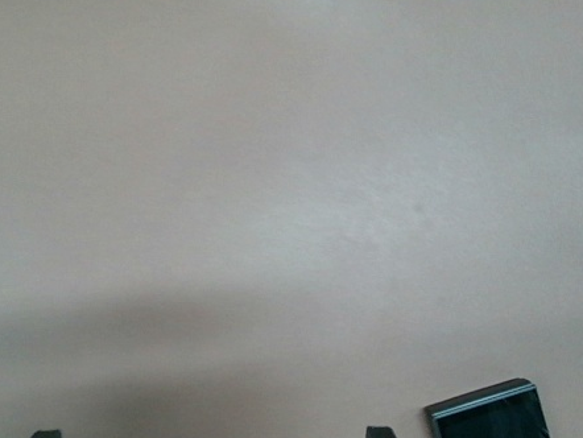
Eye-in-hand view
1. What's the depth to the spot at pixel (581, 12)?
38.2 centimeters
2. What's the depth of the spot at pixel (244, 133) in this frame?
34.9 centimeters
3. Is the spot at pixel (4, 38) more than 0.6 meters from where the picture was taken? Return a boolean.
False
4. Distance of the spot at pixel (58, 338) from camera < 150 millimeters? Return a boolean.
False
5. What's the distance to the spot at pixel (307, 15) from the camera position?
36.0 centimeters
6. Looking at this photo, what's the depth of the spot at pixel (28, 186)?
32.9 centimeters
